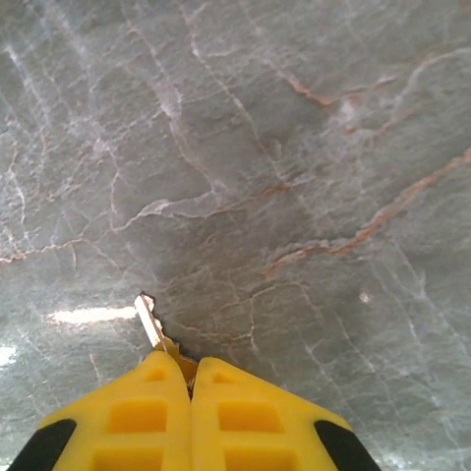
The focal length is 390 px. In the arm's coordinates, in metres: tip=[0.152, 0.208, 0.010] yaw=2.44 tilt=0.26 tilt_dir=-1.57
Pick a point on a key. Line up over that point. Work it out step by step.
Key: pixel (150, 321)
Spot straight below the gripper: (196, 374)
Error right in the picture ≈ -0.011 m
Error up in the picture ≈ 0.014 m
Picture right, in the arm's axes = (cos(yaw), sin(yaw)) = (cos(2.44), sin(2.44)) = (-0.764, 0.645)
Picture up, in the arm's axes = (-sin(yaw), cos(yaw)) = (-0.645, -0.764)
Move = error right × picture right + error up × picture up = -0.011 × (-0.764, 0.645) + 0.014 × (-0.645, -0.764) = (-0.001, -0.018) m
Goal = tip + move = (0.152, 0.208) + (-0.001, -0.018) = (0.151, 0.190) m
Distance to move = √((-0.001)² + (-0.018)²) = 0.018 m
Already lined up (within 0.02 m)? 0.018 < 0.02, so yes
